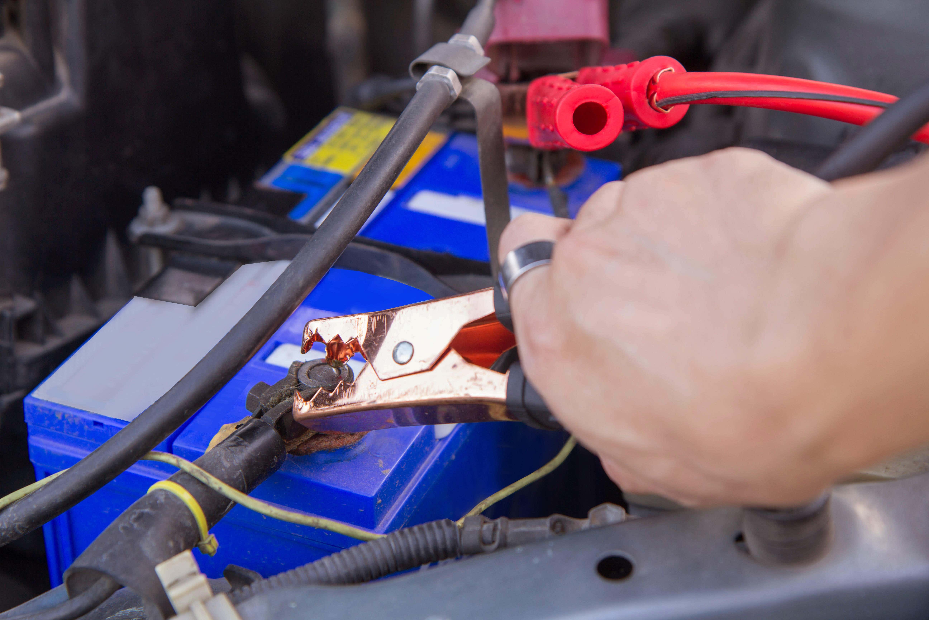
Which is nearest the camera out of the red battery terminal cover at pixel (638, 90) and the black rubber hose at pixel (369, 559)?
the black rubber hose
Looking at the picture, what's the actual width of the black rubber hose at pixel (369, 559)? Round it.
1 cm
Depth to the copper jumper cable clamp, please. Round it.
36 cm
